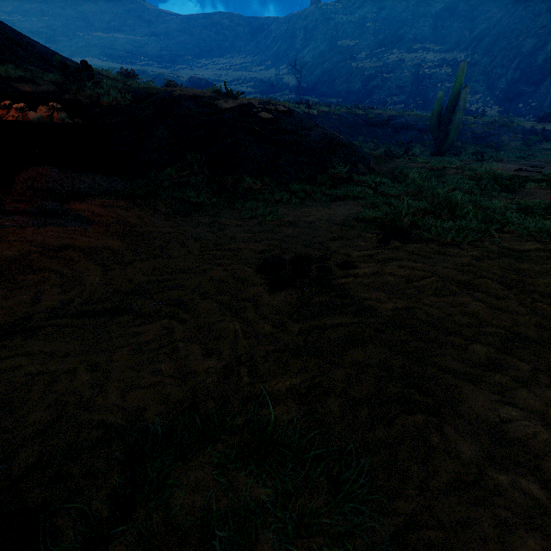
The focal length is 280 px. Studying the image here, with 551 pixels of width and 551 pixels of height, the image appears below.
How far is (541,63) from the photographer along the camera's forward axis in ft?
109

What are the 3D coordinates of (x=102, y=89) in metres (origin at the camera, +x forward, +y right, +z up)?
(6.38, -4.02, 4.32)

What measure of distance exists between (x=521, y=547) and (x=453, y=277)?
73.5 inches

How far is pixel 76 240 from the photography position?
9.22ft

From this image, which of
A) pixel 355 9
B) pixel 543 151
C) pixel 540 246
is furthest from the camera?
pixel 355 9

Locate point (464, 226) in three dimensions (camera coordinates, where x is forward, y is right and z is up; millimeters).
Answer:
(3227, 2213, 570)

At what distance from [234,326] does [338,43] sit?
74.4 metres

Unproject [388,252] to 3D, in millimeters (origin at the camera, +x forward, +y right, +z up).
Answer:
(2768, 1137, 229)

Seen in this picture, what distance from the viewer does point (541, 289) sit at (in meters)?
2.04

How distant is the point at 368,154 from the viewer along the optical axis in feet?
34.2

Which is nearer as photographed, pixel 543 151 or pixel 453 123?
pixel 453 123

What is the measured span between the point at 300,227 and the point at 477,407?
9.59 feet

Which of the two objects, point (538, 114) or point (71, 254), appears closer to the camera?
point (71, 254)

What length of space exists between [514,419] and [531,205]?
16.4ft

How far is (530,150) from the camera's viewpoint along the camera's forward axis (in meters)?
18.4

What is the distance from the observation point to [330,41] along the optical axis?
191 ft

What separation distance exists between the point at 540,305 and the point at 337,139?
8.25 meters

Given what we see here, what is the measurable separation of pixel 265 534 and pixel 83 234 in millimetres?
3366

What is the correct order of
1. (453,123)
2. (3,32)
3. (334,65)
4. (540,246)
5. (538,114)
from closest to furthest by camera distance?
(540,246) < (3,32) < (453,123) < (538,114) < (334,65)

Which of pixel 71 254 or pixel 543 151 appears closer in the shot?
pixel 71 254

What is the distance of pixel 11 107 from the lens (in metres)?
4.43

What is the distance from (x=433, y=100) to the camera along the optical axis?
37.4m

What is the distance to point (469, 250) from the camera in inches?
110
